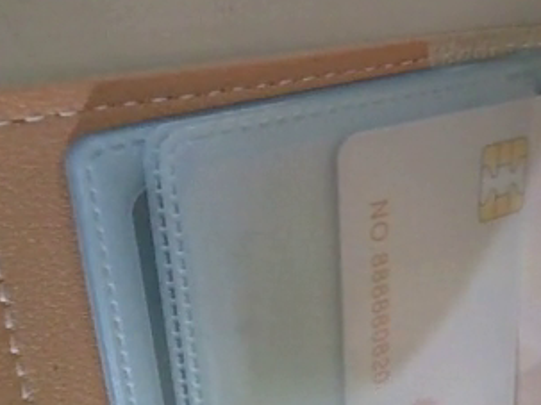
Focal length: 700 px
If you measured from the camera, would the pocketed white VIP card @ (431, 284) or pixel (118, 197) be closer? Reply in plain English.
Pretty sure it's pixel (118, 197).
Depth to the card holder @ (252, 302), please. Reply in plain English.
8.8 centimetres.
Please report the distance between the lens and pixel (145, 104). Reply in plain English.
Roughly 7.8 centimetres.
